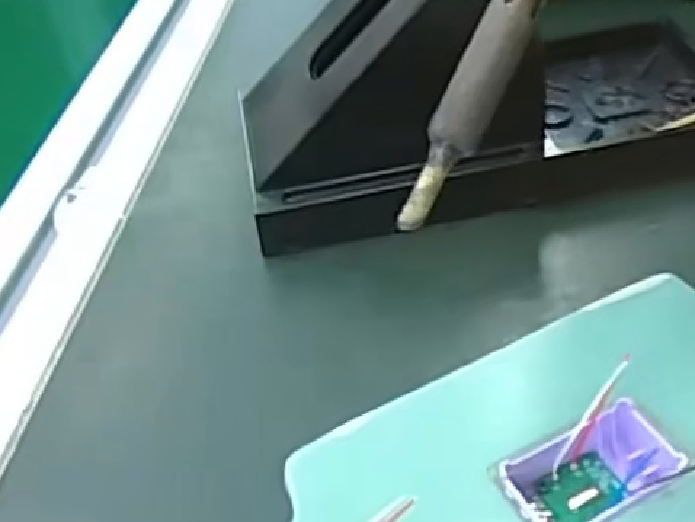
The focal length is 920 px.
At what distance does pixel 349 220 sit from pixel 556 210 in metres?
0.063

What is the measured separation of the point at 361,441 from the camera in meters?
0.183

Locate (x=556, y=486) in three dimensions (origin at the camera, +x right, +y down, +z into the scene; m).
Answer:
(0.041, 0.044, 0.180)

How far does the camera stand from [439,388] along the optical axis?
0.191m

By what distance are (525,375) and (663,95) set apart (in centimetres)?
15.4

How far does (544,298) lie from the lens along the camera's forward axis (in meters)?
0.285

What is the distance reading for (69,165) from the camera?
326 mm

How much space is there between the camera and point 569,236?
278 millimetres

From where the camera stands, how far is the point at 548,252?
0.280 m

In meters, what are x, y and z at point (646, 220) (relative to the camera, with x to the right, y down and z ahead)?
(0.093, -0.012, 0.278)

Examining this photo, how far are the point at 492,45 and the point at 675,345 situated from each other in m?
0.084

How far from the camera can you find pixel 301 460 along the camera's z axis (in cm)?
18.2

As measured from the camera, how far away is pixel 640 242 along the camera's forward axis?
0.279m

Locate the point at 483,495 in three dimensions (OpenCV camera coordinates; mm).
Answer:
(26, 43, 172)

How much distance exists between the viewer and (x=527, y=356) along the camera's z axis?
195 mm
